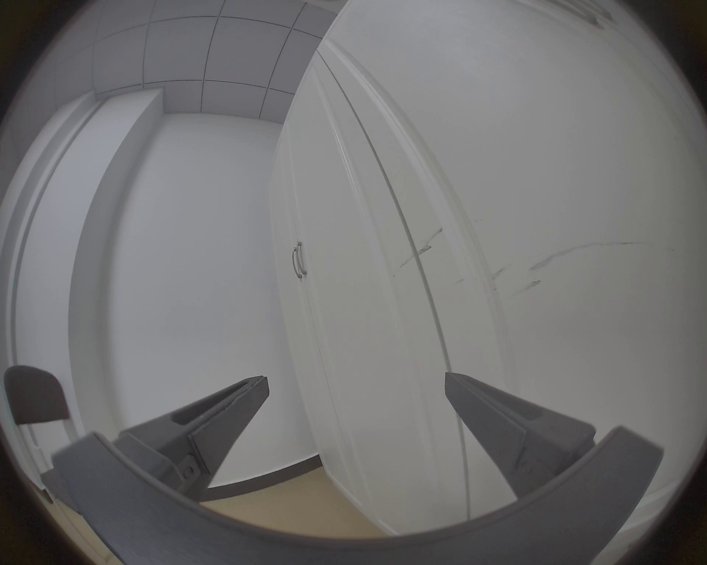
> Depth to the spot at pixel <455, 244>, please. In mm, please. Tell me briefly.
The estimated depth of the spot at pixel <455, 244> from the camera is 182 mm.
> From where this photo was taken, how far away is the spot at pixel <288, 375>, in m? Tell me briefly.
The depth of the spot at pixel <288, 375> is 0.986 m.
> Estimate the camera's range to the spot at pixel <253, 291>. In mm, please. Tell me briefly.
The camera is separated from the spot at pixel <253, 291> by 1031 mm.
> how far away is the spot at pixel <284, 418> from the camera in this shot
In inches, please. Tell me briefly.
From the lens, the spot at pixel <284, 418> is about 34.8 in away.
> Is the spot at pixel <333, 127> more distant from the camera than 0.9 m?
No.
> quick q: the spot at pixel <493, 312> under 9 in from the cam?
Yes.
